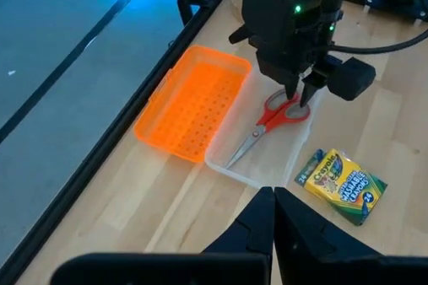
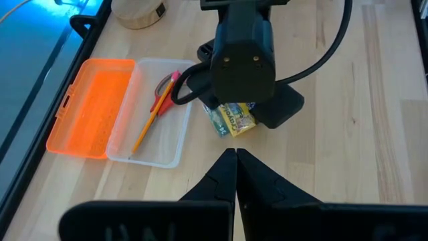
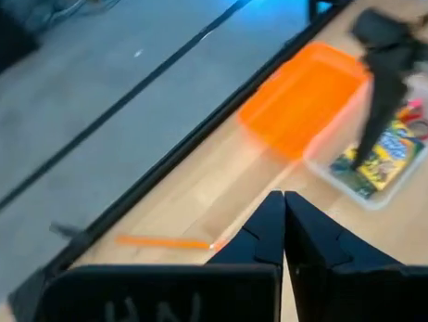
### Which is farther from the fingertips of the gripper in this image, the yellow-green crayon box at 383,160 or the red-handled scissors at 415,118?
The red-handled scissors

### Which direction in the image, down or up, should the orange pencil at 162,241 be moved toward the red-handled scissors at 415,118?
Up

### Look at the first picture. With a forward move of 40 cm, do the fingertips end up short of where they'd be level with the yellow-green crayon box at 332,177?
No

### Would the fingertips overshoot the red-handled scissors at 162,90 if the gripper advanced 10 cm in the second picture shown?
No

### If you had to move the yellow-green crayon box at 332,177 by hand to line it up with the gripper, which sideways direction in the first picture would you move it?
Left

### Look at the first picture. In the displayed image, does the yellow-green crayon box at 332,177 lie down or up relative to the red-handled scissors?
Down

